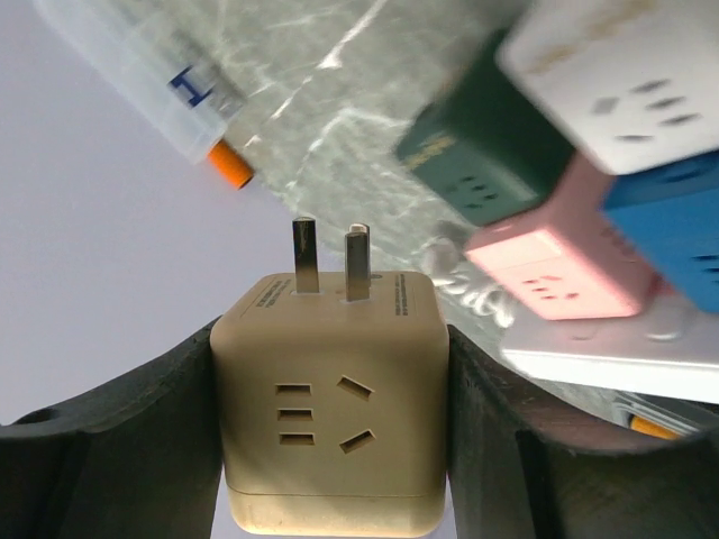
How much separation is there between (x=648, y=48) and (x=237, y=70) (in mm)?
347

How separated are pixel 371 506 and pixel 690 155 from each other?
0.128 metres

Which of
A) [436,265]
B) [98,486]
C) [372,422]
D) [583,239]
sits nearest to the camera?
[98,486]

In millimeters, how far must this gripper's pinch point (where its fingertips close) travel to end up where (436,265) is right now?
214

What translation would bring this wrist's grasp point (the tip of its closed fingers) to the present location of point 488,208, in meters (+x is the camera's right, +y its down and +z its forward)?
(0.063, -0.046, 0.067)

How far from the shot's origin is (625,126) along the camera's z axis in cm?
13.8

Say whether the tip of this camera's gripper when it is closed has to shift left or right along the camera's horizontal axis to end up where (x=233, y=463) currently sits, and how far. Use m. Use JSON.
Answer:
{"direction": "left", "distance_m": 0.025}

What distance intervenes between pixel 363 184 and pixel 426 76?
0.155m

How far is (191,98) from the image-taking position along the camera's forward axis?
39.7 centimetres

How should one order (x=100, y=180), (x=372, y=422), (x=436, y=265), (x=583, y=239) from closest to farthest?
(x=372, y=422), (x=583, y=239), (x=436, y=265), (x=100, y=180)

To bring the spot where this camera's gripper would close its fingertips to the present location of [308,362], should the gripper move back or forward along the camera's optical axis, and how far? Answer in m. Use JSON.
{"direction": "back", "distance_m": 0.041}

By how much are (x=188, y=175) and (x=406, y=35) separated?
36.6 centimetres

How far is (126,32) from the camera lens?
38.8cm

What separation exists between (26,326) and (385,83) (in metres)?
0.426

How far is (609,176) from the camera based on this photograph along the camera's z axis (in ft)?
0.659

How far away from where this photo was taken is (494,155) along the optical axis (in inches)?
7.49

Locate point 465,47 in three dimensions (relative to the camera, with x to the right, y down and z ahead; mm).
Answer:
(51, -106, 230)

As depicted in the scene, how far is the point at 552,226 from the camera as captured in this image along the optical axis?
189 millimetres

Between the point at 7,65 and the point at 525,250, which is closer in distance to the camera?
the point at 525,250

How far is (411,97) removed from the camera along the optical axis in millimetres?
284

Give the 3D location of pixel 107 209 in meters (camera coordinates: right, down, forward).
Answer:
(-0.265, -0.063, 0.508)

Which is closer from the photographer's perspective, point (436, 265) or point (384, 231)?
point (436, 265)

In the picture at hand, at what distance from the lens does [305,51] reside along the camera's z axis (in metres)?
0.315

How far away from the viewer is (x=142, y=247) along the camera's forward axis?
0.523m

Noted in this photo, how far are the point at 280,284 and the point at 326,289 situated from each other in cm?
1.4

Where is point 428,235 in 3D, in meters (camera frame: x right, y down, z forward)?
(0.058, -0.029, 0.406)

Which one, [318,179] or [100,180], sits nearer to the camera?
[318,179]
